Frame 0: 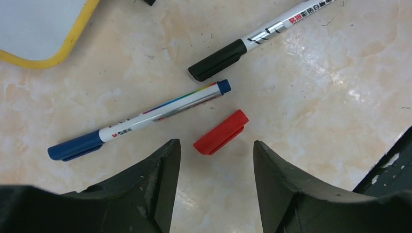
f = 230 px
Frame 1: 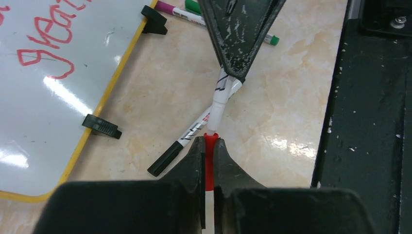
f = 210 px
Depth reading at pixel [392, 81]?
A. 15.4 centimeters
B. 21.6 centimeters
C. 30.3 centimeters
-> B. 21.6 centimeters
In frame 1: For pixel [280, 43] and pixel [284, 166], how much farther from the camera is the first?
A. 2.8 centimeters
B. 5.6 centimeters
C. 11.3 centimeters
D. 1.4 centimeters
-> B. 5.6 centimeters
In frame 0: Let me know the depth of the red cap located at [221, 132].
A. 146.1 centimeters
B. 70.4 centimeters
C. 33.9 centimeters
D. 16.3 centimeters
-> D. 16.3 centimeters
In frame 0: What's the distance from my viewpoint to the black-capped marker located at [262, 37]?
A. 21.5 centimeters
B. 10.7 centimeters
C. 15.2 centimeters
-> C. 15.2 centimeters
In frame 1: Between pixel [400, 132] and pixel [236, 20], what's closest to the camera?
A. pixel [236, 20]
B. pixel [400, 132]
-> A. pixel [236, 20]
